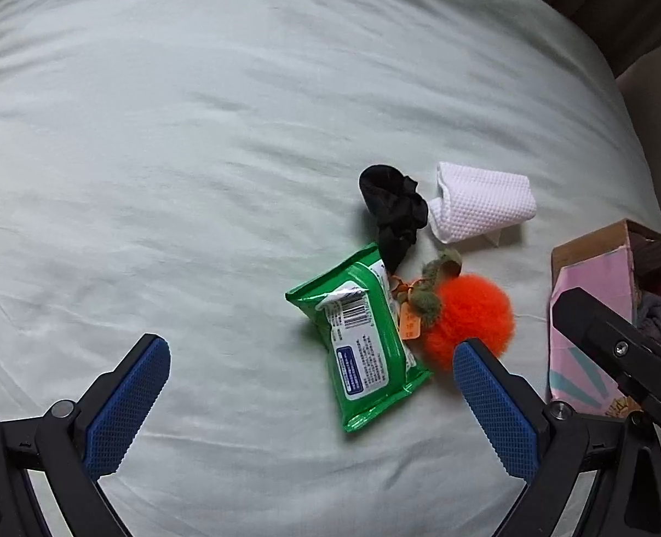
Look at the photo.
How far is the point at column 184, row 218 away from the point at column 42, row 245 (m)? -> 0.117m
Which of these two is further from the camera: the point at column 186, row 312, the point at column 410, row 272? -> the point at column 410, row 272
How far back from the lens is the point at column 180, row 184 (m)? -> 0.215m
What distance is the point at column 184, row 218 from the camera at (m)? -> 0.211m
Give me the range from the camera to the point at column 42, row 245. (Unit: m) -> 0.178m
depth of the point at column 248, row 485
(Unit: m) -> 0.185m
